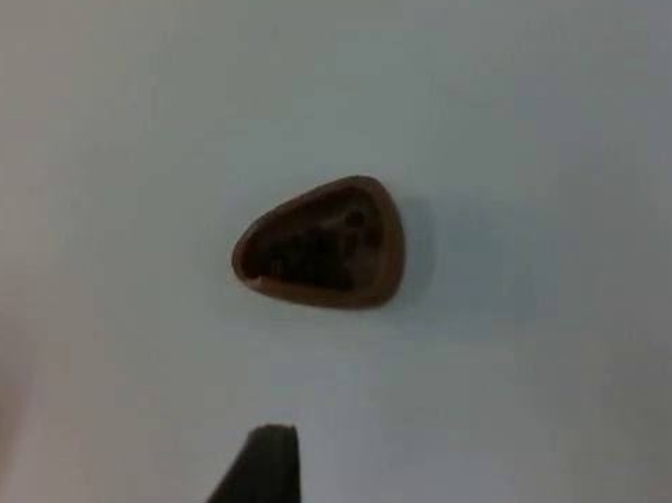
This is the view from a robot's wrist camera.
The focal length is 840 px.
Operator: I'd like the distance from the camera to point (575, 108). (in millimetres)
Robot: The camera is 488 mm from point (575, 108).
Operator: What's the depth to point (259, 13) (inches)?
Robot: Around 22.0 in.
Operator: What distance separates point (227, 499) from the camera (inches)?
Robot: 3.7 in from the camera.
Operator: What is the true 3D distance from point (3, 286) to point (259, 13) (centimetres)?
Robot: That's roughly 23.8 cm.
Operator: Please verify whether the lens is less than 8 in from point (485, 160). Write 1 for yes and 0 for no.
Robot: 0
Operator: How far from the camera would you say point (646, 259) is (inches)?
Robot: About 17.5 in from the camera.
